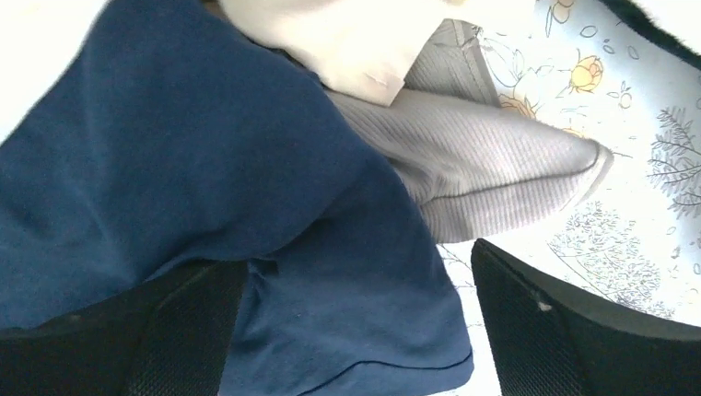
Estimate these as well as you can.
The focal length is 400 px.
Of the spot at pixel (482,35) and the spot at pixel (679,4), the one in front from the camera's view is the spot at pixel (679,4).
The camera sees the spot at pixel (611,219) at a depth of two hundred seven millimetres.
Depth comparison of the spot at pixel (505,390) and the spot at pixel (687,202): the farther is the spot at pixel (687,202).
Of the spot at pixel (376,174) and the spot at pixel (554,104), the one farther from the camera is the spot at pixel (554,104).
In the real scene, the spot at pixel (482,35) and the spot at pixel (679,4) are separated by seventy-three millimetres, point to point.
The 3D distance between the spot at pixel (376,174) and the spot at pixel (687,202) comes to two hundred fourteen millimetres.
